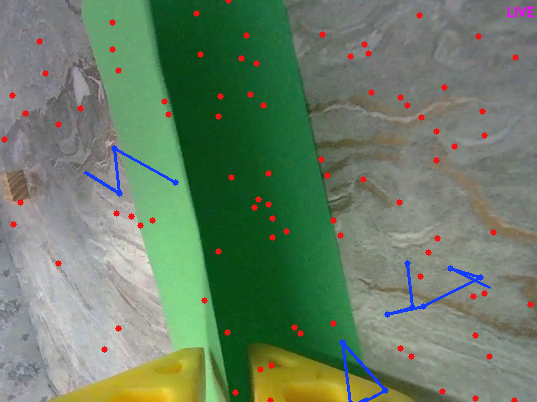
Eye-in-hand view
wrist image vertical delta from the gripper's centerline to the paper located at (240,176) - up: 4.2 cm
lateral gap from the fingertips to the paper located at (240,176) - right: 0.3 cm
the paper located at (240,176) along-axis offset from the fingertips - 1.4 cm
